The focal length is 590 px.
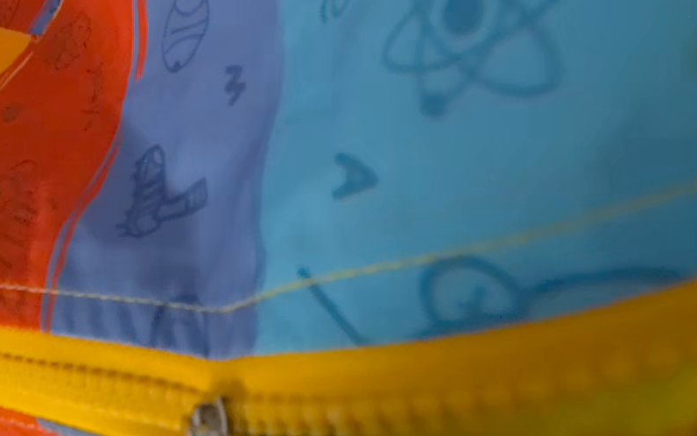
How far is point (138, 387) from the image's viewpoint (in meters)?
0.094

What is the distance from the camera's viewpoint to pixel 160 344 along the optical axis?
9.2 cm

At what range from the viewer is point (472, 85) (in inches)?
2.63

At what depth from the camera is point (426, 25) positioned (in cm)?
6.8

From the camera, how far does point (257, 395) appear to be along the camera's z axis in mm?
85

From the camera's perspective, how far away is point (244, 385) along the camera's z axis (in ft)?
0.282
